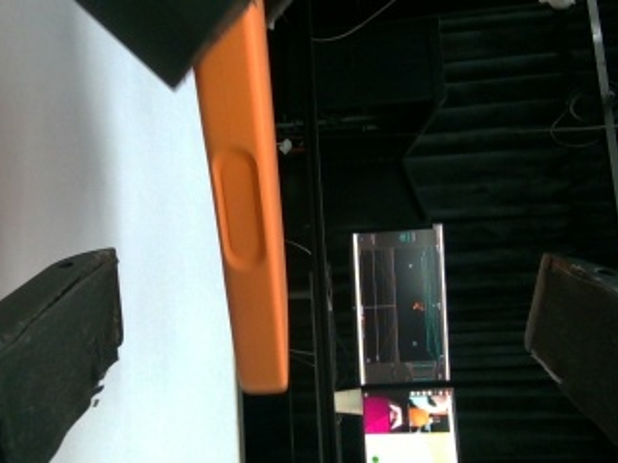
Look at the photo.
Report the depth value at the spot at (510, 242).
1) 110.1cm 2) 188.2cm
2

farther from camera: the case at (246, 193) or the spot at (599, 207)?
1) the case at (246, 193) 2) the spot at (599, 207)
2

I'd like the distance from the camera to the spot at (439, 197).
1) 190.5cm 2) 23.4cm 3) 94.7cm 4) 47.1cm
1

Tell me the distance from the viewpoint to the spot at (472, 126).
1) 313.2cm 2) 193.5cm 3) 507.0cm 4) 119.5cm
2

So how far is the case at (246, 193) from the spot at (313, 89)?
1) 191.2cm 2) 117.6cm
2

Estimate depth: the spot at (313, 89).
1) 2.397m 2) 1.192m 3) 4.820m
2

